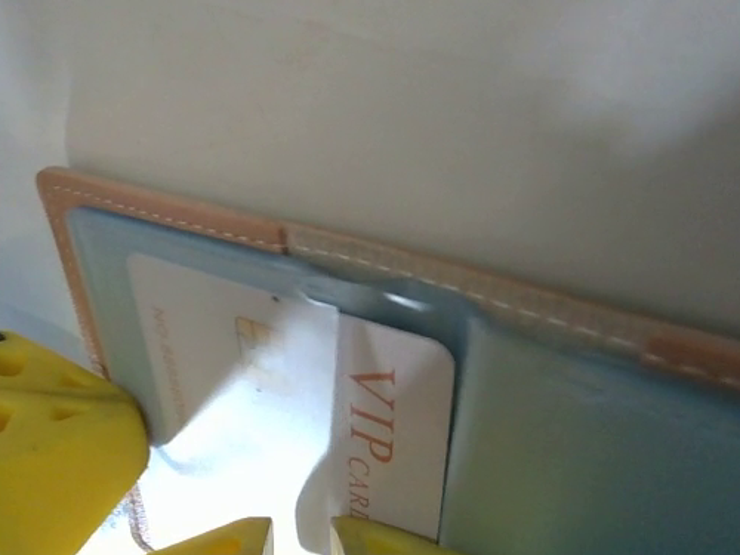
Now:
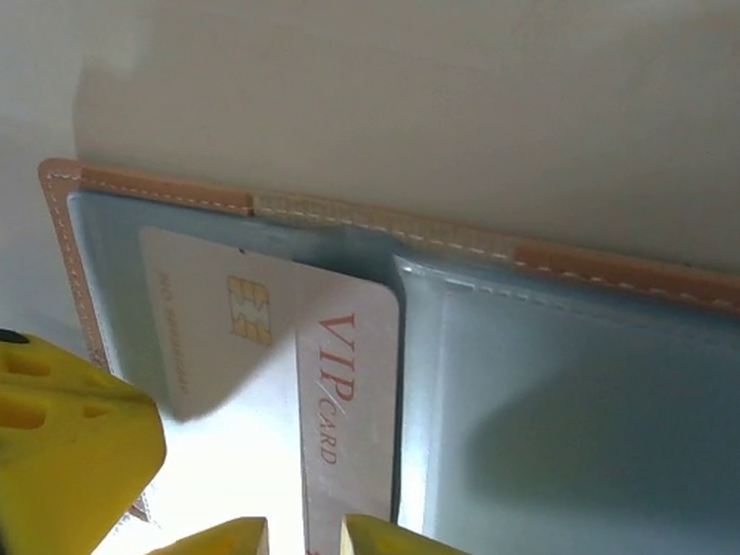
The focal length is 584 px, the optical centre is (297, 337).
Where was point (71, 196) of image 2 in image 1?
[72, 211]
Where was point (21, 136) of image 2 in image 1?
[15, 137]
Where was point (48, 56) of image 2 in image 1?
[41, 47]
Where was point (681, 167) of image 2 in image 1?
out of view
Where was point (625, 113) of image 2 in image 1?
out of view
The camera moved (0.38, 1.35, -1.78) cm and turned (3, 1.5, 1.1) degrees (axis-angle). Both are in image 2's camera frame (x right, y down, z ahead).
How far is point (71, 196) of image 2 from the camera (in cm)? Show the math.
In image 1: (72, 211)
Lens distortion: small
With the camera's turn undone = (72, 211) rotated by (-3, -1.5, -1.1) degrees = (54, 246)
Parallax in y = 246 - 196 = 50 px
Pixels from centre = 246 - 337 = -91 px
Depth = (focal length × move down - pixels from centre × move ahead) / parallax = (584 × 1.35 - (-91) × (-1.78)) / 50 = (788.4 - 161.98) / 50 = 626.42 / 50 = 12.5 cm
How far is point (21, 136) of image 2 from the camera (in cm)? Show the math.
In image 1: (15, 137)
Lens distortion: small
With the camera's turn undone = (15, 137) rotated by (-3, -1.5, -1.1) degrees = (-3, 174)
Parallax in y = 174 - 136 = 38 px
Pixels from centre = 174 - 337 = -163 px
Depth = (focal length × move down - pixels from centre × move ahead) / parallax = (584 × 1.35 - (-163) × (-1.78)) / 38 = (788.4 - 290.14) / 38 = 498.26 / 38 = 13.1 cm
